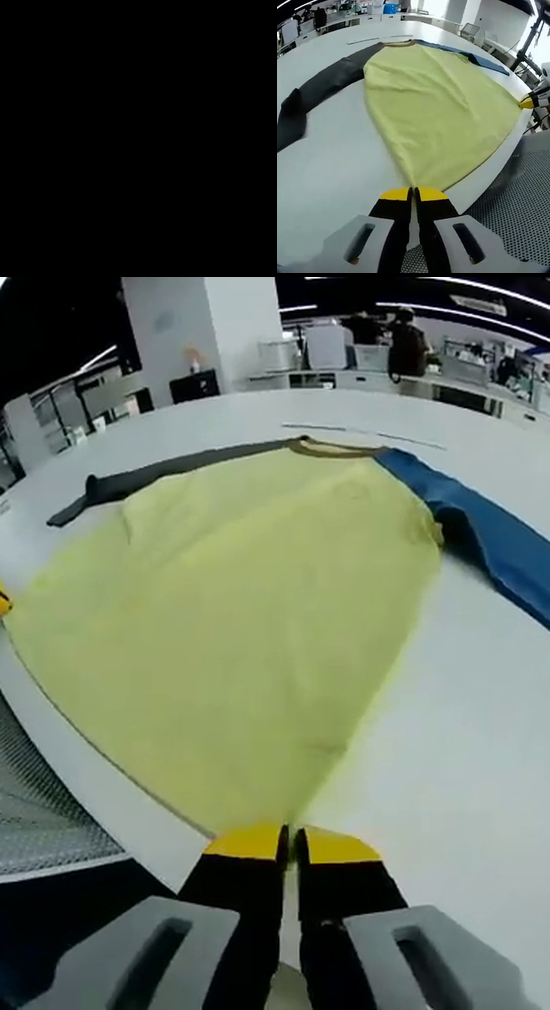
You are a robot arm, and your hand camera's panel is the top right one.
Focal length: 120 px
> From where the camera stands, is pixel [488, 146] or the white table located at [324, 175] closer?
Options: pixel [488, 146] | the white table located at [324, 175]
the white table located at [324, 175]
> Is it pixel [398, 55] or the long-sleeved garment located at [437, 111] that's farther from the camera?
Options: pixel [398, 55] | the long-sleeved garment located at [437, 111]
pixel [398, 55]
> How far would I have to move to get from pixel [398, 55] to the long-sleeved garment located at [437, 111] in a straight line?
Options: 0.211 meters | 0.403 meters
0.211 meters
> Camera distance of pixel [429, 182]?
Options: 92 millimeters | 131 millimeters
131 millimeters
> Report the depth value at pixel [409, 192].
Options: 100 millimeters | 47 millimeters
100 millimeters
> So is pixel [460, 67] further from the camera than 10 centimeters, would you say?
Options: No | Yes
Yes
